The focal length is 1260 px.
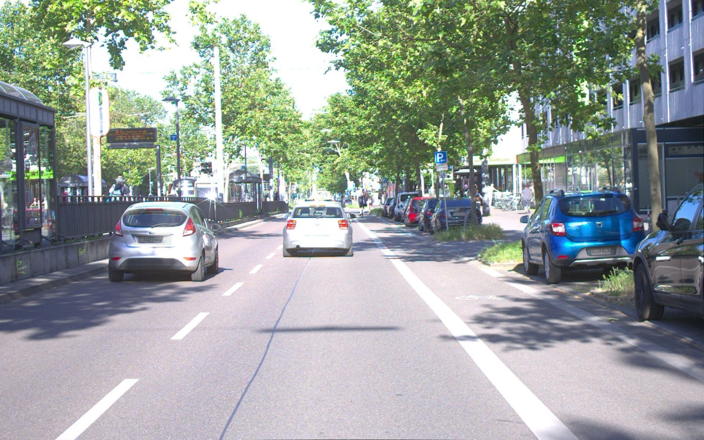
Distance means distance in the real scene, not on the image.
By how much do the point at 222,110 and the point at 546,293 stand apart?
56.0 metres

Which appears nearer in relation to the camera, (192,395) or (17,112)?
(192,395)

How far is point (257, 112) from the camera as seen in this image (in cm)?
7121

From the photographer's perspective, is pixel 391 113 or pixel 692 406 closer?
pixel 692 406

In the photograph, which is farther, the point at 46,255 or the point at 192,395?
the point at 46,255

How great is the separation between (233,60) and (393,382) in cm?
6101

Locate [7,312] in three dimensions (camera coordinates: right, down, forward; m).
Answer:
(-4.45, 1.25, 16.37)

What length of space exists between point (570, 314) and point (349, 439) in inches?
331

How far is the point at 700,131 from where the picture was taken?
2231 inches

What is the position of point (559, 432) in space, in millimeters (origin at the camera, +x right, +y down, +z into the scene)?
(1359, 1397, 8144)

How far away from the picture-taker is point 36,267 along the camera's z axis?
69.1ft

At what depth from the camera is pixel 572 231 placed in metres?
21.1

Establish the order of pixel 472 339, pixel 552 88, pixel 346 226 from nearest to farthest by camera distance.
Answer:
1. pixel 472 339
2. pixel 552 88
3. pixel 346 226

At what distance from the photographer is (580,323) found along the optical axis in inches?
586

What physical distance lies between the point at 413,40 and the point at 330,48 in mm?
1813

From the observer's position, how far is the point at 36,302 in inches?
704

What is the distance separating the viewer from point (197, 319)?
1534 cm

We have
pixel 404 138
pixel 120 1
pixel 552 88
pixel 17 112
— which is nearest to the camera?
pixel 17 112

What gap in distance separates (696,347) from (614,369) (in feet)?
6.49

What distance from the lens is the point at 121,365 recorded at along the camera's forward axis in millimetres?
11267

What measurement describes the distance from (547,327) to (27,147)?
424 inches

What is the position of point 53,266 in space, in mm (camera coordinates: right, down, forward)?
(-5283, 899, 22431)

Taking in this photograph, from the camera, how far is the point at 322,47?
27.6m
